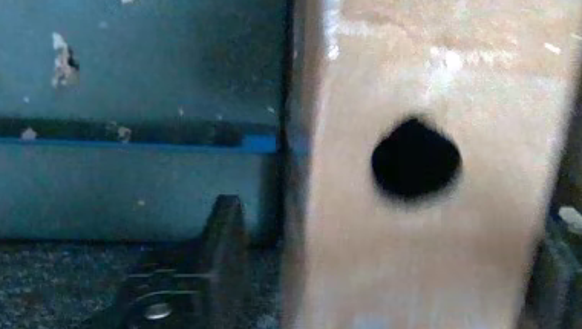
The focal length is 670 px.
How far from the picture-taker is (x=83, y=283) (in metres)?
0.239

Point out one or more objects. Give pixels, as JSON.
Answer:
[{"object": "box", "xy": [425, 52]}]

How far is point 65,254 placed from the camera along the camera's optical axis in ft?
0.841

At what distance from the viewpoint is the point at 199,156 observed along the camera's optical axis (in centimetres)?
26.1

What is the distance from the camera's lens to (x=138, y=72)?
27.0cm

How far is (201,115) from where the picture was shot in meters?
0.276

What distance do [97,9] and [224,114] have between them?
0.062m

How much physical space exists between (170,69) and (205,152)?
37 mm

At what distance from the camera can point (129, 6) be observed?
0.264 meters

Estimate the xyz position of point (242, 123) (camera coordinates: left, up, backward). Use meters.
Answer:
(0.019, 0.017, -0.277)

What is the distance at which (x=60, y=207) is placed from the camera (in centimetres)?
26.1

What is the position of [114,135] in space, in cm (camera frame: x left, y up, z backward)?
(7.0, 1.1, -27.4)

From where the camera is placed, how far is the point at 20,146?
0.254 metres

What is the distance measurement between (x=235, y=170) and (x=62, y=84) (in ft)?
0.249
